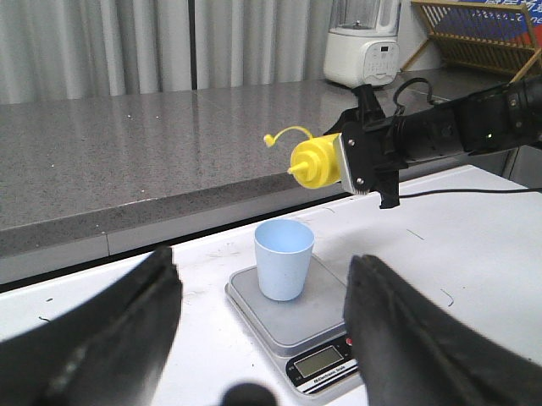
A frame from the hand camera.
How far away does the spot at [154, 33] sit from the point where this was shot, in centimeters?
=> Estimated at 116.1 cm.
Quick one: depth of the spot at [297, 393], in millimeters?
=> Roughly 431 mm.
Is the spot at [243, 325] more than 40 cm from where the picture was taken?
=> yes
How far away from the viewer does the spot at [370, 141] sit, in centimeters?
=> Maybe 46.3 cm.
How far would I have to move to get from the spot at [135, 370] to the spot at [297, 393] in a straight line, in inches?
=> About 15.5 in.
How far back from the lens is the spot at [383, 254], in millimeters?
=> It's about 694 mm away.
